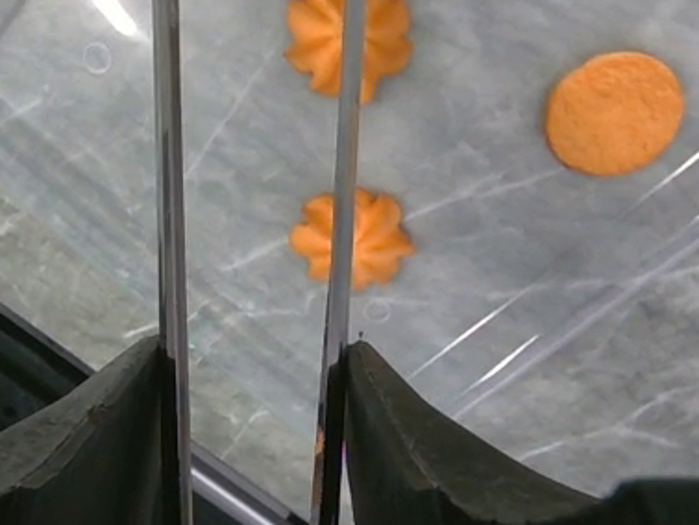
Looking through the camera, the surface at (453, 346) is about 29.8 cm away.
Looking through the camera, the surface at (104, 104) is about 25.8 cm away.
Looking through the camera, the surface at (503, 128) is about 26.1 cm away.
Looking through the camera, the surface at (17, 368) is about 30.5 cm away.
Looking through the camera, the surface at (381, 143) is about 26.3 cm away.
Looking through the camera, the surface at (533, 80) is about 25.4 cm away.
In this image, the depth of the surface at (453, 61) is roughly 25.1 cm.
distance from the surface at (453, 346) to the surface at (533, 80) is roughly 10.8 cm
